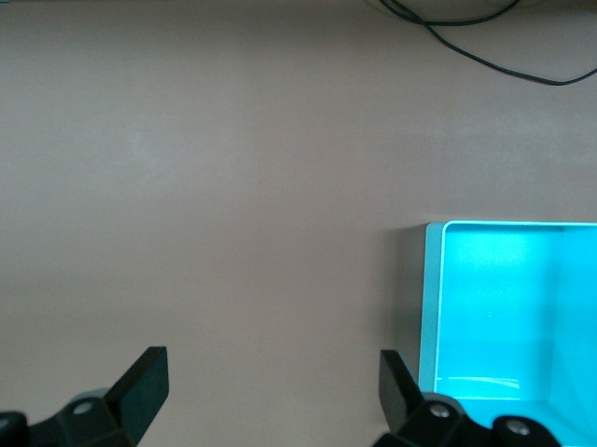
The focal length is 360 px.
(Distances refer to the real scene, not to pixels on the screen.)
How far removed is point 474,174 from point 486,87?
0.138 meters

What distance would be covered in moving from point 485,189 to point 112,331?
0.667m

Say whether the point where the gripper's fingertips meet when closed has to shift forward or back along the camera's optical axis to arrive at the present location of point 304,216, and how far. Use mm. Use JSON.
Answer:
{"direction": "forward", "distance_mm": 425}

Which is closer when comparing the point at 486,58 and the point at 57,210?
the point at 486,58

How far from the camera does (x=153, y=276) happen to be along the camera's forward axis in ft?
1.983

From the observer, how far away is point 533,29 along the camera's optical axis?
554mm

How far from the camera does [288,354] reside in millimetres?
610

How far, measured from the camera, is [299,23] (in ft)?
1.845

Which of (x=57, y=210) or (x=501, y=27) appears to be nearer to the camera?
(x=501, y=27)

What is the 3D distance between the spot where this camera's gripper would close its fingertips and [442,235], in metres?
0.384

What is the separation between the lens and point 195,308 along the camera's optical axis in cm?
60.7

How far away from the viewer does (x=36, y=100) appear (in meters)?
0.584

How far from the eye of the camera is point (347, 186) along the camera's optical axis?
1.913 ft

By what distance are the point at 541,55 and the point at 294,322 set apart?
0.579 meters

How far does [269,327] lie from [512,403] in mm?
426

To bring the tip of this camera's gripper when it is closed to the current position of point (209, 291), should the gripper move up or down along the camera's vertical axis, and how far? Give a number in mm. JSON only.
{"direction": "down", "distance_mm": 51}

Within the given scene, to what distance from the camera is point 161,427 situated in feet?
2.059

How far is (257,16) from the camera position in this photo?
56.3 cm

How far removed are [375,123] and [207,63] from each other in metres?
0.284

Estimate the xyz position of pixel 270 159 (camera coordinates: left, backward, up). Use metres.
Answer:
(0.048, -0.582, 0.105)

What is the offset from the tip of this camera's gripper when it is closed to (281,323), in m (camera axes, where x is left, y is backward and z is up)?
(0.022, -0.442, -0.106)

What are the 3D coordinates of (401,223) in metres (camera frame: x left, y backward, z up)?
(-0.163, -0.586, 0.002)

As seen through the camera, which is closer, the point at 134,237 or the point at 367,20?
the point at 367,20

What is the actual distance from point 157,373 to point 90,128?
0.574 metres

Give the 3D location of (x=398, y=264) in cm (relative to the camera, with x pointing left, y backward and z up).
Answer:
(-16.1, -59.2, -6.6)
